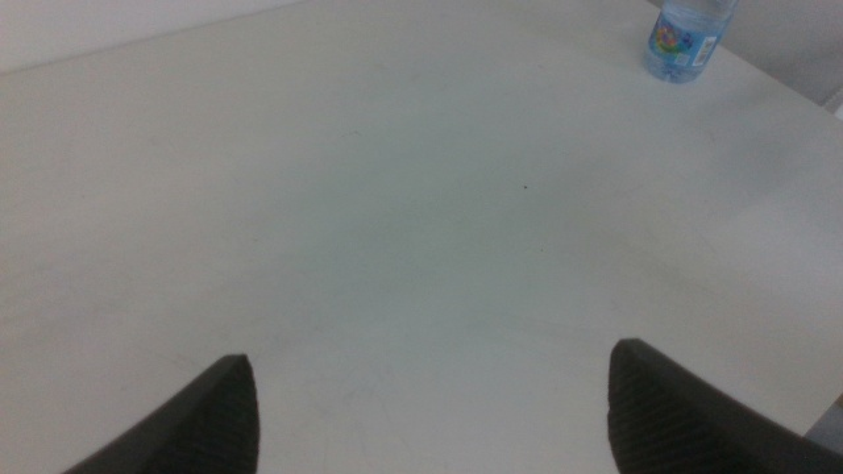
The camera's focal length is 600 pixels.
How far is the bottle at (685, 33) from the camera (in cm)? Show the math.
Real span: about 6.0 cm
Edge pixels: (657, 23), (714, 45)
Span in pixels = sqrt((714 - 657)^2 + (45 - 23)^2) = 61 px
Distance = focal length * real span / span in pixels = 600 * 6.0 / 61 = 59.0 cm
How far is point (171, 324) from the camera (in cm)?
39.4
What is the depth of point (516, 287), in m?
0.442
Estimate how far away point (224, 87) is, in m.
0.578
